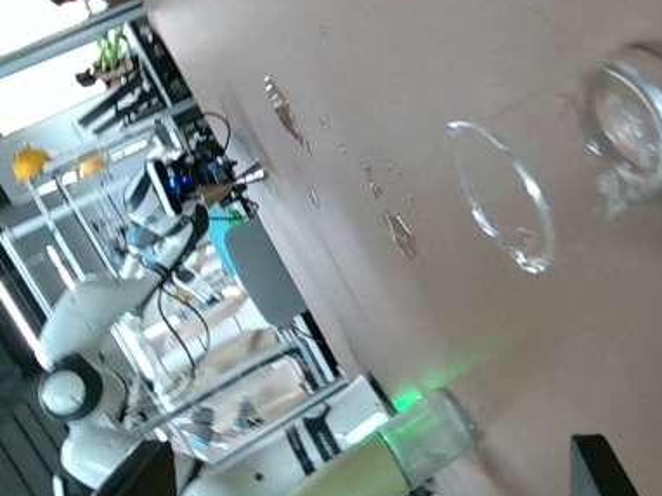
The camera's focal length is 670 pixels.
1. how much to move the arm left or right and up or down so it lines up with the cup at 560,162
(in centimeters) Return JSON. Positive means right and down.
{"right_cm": 4.9, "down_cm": -6.8}
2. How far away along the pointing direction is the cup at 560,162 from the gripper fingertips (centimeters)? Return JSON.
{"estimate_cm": 2.4}
